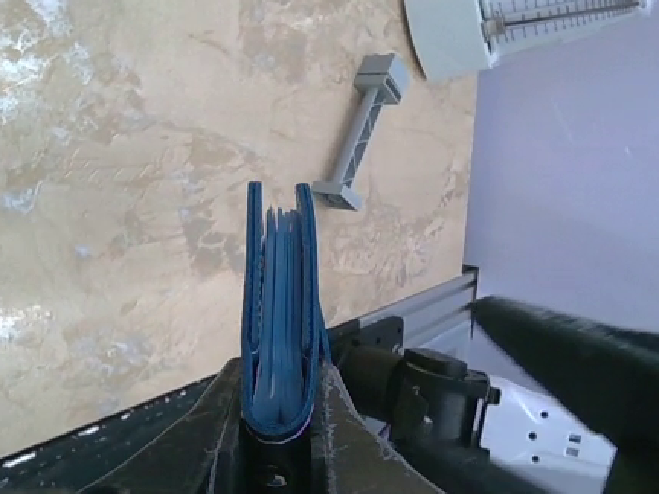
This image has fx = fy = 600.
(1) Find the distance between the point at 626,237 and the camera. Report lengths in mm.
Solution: around 676 mm
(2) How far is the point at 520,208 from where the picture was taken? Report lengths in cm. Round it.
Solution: around 74 cm
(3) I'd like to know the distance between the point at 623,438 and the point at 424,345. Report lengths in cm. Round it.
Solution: around 51 cm
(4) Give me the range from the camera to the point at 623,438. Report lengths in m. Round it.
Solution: around 0.19 m
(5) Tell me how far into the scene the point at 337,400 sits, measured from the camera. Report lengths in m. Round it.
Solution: around 0.11 m
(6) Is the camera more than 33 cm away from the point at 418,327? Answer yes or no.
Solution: yes
